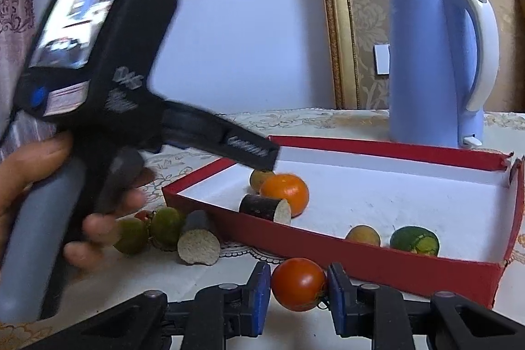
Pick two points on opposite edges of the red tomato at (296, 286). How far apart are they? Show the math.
True span ~ 2.1 cm
Opposite edges: (287, 309), (307, 259)
Span in the image = sqrt((307 - 287)**2 + (309 - 259)**2) = 54 px
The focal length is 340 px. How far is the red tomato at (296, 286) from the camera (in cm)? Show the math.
Depth = focal length * true span / span in the image = 340 * 2.1 / 54 = 13.2 cm
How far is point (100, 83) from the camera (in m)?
0.119
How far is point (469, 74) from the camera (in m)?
0.396
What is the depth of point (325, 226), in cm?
29.7
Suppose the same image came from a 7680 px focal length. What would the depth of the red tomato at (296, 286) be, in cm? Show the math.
Depth = focal length * true span / span in the image = 7680 * 2.1 / 54 = 298.7 cm
